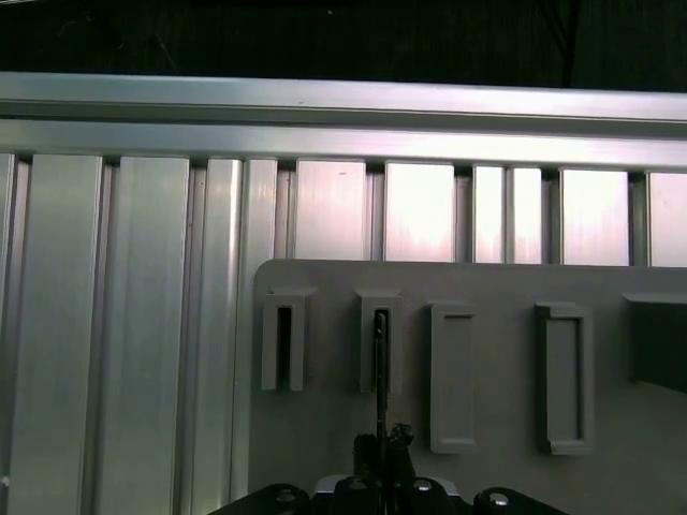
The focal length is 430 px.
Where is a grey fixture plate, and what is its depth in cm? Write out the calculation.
Pixel: (519, 369)
Endpoints: (467, 495), (472, 264)
Size in the image = √((472 - 467)² + (495 - 264)²) = 231 px
Real size ≈ 9.8 cm
Depth = focal length × real size / size in the image = 430 × 9.8 / 231 = 18.2 cm
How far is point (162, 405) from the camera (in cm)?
18.3
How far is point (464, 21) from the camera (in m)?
1.003
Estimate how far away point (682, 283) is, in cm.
18.5
